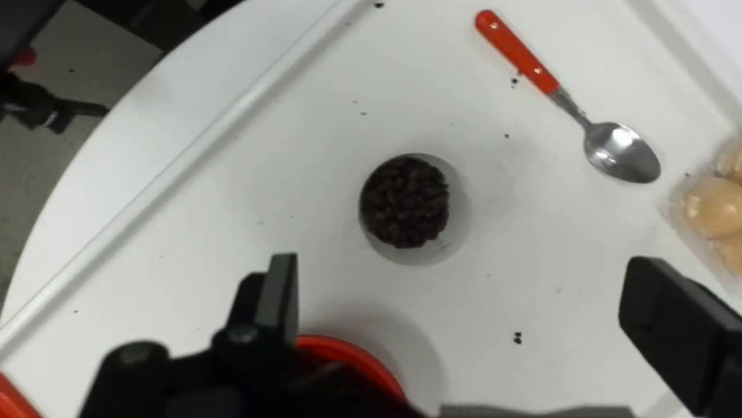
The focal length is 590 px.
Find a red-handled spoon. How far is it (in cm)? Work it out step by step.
Location: (621, 155)
Opposite edges: (500, 52), (652, 181)
Size in the image = √((652 − 500)² + (181 − 52)²) = 199 px
Real size ≈ 16.4 cm
Distance from the camera = focal length × real size / size in the image = 590 × 16.4 / 199 = 48.6 cm
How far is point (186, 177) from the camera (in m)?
0.484
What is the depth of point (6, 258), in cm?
140.6
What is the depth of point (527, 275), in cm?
50.5
